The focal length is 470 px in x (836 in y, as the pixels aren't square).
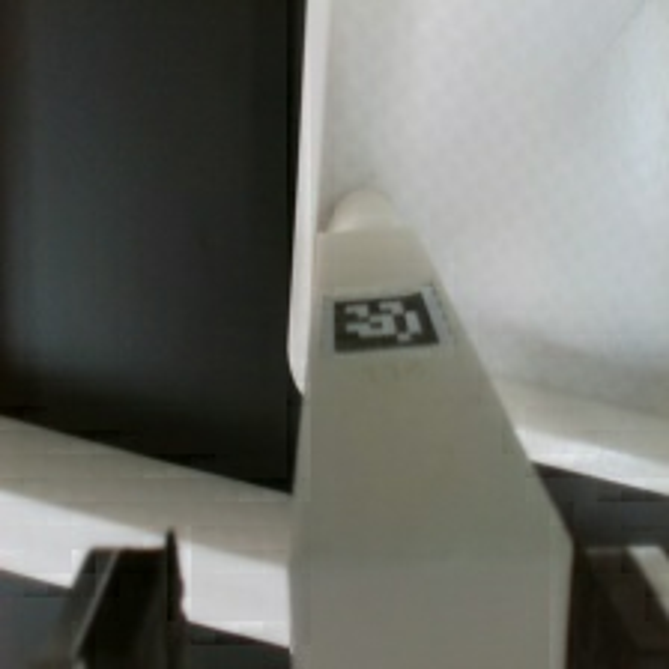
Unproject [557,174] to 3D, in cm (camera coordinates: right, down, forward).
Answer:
(8.2, -3.3, 17.9)

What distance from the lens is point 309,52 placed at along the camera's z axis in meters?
0.162

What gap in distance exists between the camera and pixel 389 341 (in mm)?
90

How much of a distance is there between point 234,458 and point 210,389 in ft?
0.066

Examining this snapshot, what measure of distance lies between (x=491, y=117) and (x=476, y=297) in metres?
0.039

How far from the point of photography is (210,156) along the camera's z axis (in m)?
0.182

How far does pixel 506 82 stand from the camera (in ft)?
0.569

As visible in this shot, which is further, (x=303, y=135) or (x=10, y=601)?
(x=10, y=601)

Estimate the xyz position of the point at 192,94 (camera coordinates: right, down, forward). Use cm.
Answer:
(-5.5, -5.0, 17.8)

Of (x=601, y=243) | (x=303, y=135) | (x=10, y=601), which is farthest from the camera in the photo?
(x=10, y=601)

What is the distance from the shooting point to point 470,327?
192 millimetres

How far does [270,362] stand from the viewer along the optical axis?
0.197 meters

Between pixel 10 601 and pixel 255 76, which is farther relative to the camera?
pixel 10 601

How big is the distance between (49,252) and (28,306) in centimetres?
1.7

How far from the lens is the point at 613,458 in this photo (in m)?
0.190

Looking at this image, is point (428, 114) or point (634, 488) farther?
point (634, 488)

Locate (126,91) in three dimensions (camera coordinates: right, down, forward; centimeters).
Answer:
(-8.0, -5.0, 17.8)

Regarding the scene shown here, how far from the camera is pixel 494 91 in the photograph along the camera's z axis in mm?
174

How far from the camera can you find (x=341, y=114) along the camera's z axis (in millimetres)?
177

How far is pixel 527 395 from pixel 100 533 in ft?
0.561

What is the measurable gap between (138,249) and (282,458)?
7.6cm

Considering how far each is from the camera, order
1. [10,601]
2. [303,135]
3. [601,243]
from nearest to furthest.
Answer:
[303,135] < [601,243] < [10,601]

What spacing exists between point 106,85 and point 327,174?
0.085 m
